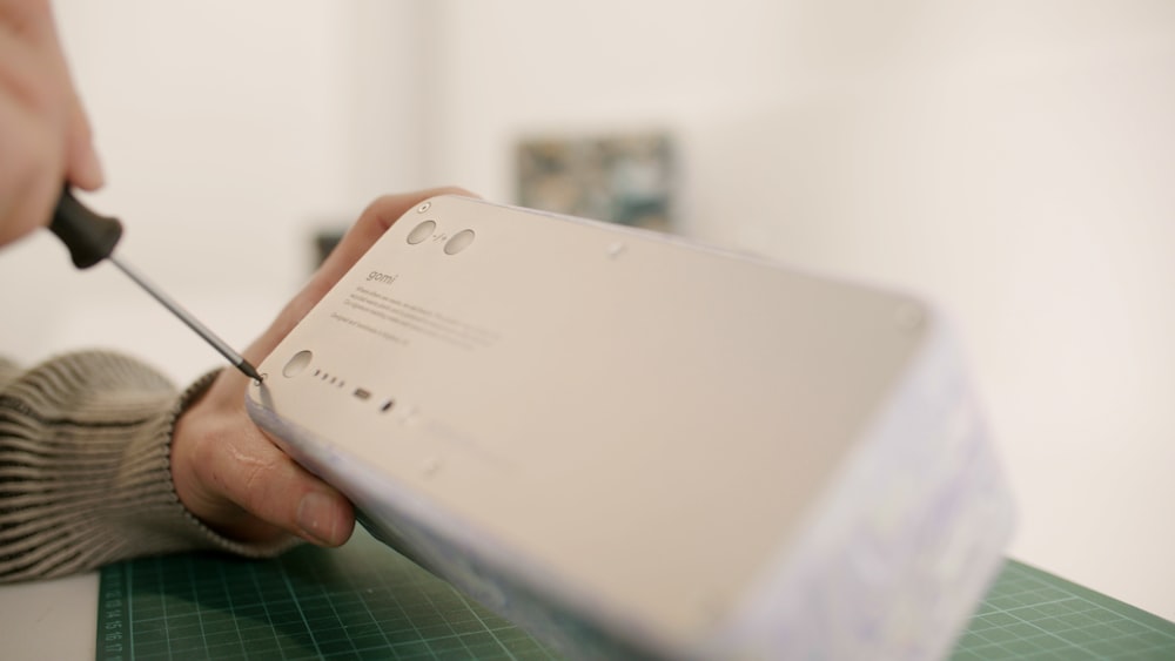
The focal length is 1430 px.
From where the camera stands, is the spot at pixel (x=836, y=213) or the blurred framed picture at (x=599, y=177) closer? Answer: the spot at pixel (x=836, y=213)
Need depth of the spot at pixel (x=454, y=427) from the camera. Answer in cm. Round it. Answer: about 78 centimetres
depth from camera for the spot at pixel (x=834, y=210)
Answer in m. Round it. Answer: about 2.09 metres
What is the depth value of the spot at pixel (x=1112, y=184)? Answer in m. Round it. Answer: about 1.61 metres
